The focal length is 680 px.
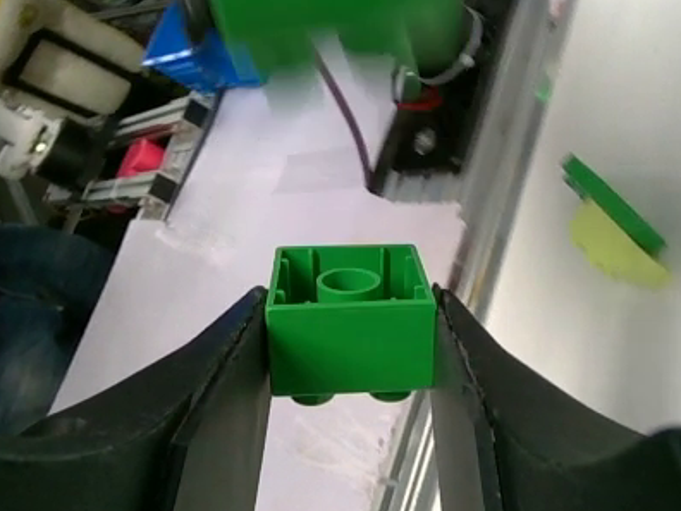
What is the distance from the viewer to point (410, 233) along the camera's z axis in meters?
0.488

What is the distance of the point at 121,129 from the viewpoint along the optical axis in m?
1.083

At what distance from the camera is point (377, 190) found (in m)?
0.540

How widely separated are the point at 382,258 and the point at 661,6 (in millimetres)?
344

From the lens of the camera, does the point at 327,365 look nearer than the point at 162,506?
No

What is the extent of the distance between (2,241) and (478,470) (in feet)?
3.713

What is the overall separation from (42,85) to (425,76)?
5.591 feet

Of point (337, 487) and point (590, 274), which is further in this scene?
point (337, 487)

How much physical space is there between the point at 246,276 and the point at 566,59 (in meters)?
0.352

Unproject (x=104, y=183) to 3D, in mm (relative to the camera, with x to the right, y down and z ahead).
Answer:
(-360, -111, 1048)

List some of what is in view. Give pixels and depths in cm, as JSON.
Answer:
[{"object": "square green brick", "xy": [351, 326], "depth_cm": 12.9}]

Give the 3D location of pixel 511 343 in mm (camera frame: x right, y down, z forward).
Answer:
(99, 51, 386)

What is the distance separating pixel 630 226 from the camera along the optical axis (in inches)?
12.58

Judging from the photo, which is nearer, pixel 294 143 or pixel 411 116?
pixel 411 116

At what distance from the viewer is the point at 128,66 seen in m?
2.041

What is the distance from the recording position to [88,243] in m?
1.146

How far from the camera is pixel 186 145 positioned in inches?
35.10

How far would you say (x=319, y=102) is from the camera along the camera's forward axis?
0.678 m
